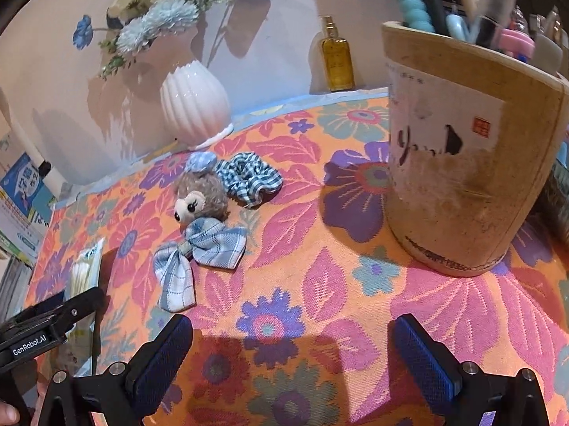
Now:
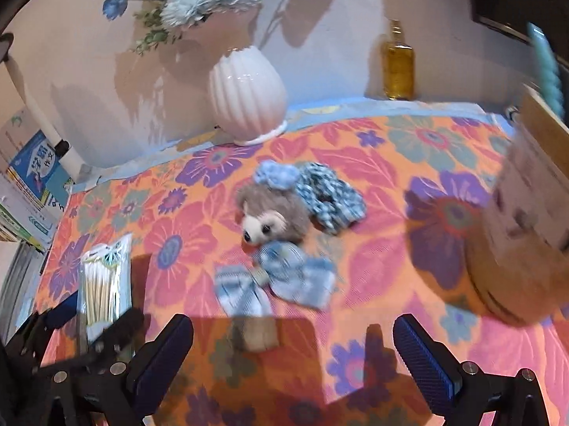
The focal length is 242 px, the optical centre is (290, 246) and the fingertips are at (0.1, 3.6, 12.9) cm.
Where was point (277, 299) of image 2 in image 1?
[199, 265]
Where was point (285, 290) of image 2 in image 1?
[203, 255]
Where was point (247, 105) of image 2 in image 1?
[192, 114]
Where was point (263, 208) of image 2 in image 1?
[188, 190]
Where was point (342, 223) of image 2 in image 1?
[253, 194]
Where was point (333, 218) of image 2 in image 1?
[248, 191]
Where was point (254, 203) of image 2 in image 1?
[182, 187]
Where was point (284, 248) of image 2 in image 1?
[206, 222]
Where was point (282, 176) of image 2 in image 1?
[200, 160]
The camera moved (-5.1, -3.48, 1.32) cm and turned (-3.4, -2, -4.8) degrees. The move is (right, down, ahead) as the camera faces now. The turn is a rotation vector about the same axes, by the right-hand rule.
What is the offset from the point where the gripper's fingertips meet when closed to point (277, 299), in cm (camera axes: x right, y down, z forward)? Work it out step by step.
In image 1: (199, 265)
Lens distortion: small
Corrected for the turn = (199, 265) rotated by (3.4, 2, 4.8) degrees = (208, 243)
Disparity in x = 208 − 277 = -69 px
Pixels from centre = 208 − 290 = -82 px
Depth = (focal length × move right − pixels from centre × move ahead) / disparity = (242 × (-5.1) − (-82) × 1.32) / (-69) = (-1234.2 − (-108.24)) / (-69) = -1125.96 / (-69) = 16.3 cm
Right of the camera = (x − centre x) × depth / focal length = (277 − 290) × 16.3 / 242 = -0.9 cm
Down from the camera = (y − centre y) × depth / focal length = (299 − 246) × 16.3 / 242 = 3.6 cm
Offset = (right, down, depth) − fingertips = (-0.9, 3.6, 16.3) − (0.1, 3.6, 12.9) = (-1.0, 0.0, 3.4) cm
Between the fingers? no
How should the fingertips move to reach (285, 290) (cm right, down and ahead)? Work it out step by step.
In image 1: (203, 255)
Lens distortion: small
Corrected for the turn = (203, 255) rotated by (3.4, 2, 4.8) degrees = (213, 234)
Disparity in x = 213 − 285 = -72 px
Pixels from centre = 213 − 290 = -77 px
Depth = (focal length × move right − pixels from centre × move ahead) / disparity = (242 × (-5.1) − (-77) × 1.32) / (-72) = (-1234.2 − (-101.64)) / (-72) = -1132.56 / (-72) = 15.7 cm
Right of the camera = (x − centre x) × depth / focal length = (285 − 290) × 15.7 / 242 = -0.3 cm
Down from the camera = (y − centre y) × depth / focal length = (290 − 246) × 15.7 / 242 = 2.9 cm
Offset = (right, down, depth) − fingertips = (-0.3, 2.9, 15.7) − (0.1, 3.6, 12.9) = (-0.4, -0.7, 2.8) cm
Between the fingers? no
